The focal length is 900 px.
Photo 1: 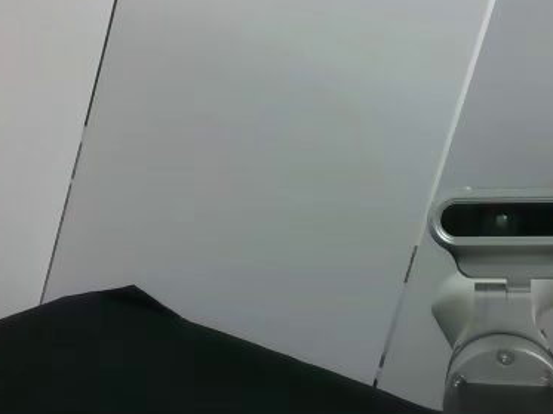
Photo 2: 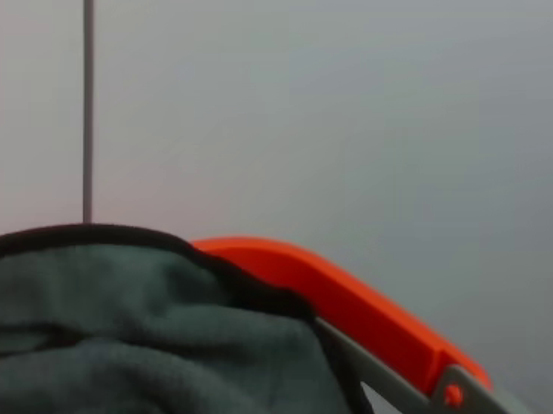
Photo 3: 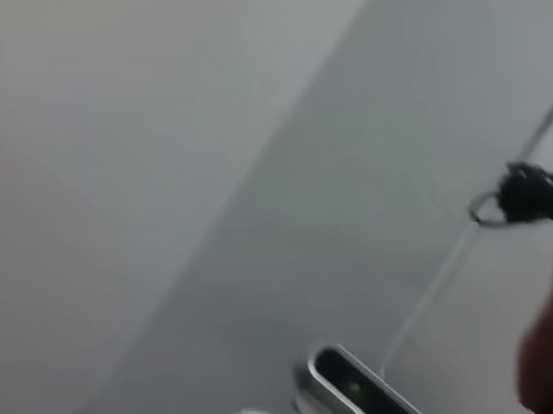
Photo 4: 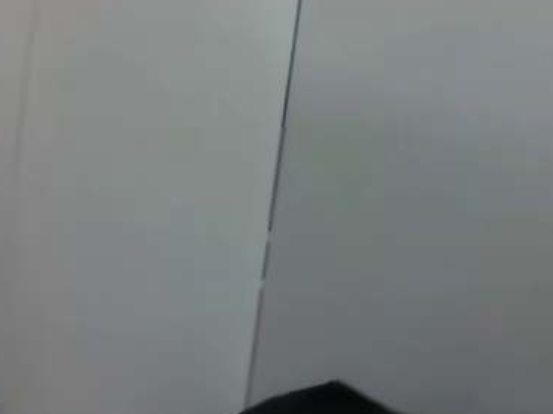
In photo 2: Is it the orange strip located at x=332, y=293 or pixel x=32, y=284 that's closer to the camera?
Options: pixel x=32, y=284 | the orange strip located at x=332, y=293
pixel x=32, y=284
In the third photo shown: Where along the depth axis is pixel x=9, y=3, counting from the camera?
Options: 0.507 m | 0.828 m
0.828 m
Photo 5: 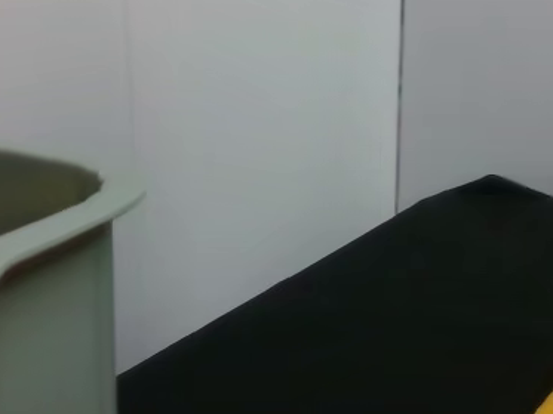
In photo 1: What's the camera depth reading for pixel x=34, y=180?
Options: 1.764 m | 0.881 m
0.881 m
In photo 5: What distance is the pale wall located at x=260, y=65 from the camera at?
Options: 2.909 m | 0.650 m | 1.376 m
0.650 m
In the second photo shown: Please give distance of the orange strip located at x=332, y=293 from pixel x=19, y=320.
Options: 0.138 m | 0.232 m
0.138 m
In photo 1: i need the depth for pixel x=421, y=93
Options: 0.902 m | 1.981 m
0.902 m
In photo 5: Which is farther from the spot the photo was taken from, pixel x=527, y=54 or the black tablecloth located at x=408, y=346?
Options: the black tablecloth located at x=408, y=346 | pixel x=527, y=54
pixel x=527, y=54
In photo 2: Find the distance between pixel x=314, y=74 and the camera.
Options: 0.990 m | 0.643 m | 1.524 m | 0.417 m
0.417 m
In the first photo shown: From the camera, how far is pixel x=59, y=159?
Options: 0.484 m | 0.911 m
0.911 m
